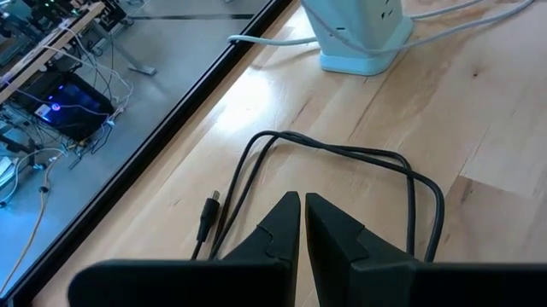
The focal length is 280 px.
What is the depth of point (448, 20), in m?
0.268
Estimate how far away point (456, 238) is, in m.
0.169
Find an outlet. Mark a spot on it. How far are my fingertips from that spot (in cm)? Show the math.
Where the fingertips would meet: at (300, 203), depth ≈ 11.0 cm
Outlet: at (369, 21), depth ≈ 23.1 cm
Forward = object depth − fingertip depth = 23.1 − 11.0 = 12.1 cm
Right of the fingertips ≈ 6.9 cm
Down from the fingertips ≈ -13.2 cm
Total distance = √(forward² + right² + down²) = √(12.1² + 6.9² + (-13.2)²) = 19.2 cm
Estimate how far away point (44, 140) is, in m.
3.086
